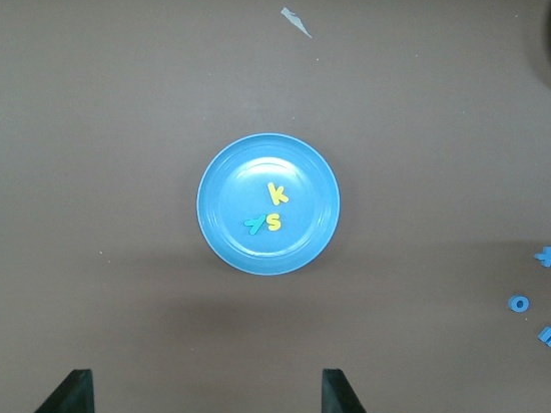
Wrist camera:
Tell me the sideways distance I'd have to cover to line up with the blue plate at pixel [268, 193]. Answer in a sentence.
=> Laterally, the blue plate lies away from the gripper tips by 6.0 centimeters right.
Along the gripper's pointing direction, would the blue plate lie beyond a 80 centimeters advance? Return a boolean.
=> false
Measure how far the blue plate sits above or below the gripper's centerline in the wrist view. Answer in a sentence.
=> In the gripper's frame, the blue plate sits relative to its pointing line, up or down, at 8.0 centimeters up.
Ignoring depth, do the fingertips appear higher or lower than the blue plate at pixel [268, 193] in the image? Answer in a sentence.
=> The fingertips are lower in the image.
